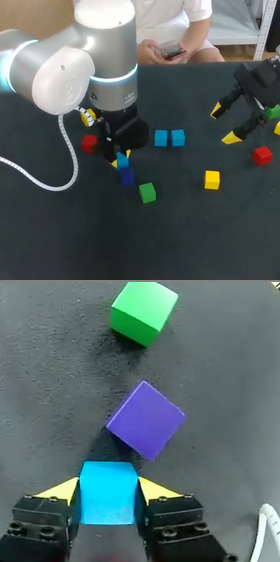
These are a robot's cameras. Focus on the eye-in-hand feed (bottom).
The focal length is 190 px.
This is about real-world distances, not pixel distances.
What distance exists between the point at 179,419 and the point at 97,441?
5.5cm

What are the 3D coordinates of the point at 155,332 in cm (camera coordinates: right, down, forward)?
(1.0, -4.9, 9.9)

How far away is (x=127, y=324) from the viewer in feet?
0.34

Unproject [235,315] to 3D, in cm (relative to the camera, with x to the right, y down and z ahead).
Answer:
(8.8, -8.9, 13.7)

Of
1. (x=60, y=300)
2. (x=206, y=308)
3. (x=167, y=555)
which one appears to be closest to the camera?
(x=167, y=555)

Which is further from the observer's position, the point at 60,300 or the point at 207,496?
the point at 207,496

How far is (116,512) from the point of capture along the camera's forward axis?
0.323 feet

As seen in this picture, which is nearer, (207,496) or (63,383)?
(63,383)

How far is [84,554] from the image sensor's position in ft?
0.41

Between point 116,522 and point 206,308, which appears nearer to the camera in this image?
point 116,522

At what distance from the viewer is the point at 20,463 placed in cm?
11.3

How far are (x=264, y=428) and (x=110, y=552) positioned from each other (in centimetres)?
16.4

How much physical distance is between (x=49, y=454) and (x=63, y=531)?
0.223 feet

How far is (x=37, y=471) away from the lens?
11.6 centimetres

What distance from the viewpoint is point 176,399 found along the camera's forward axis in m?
0.13

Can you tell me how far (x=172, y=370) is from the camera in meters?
0.13

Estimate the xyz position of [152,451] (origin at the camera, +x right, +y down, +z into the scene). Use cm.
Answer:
(0.7, 1.5, 9.8)

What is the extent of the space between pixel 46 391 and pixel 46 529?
8.6 centimetres

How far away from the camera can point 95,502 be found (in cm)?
9.6

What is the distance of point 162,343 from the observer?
12.6cm

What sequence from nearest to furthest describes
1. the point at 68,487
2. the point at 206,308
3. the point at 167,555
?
the point at 167,555
the point at 68,487
the point at 206,308

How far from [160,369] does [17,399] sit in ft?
0.33

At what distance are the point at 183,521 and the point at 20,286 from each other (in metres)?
0.19
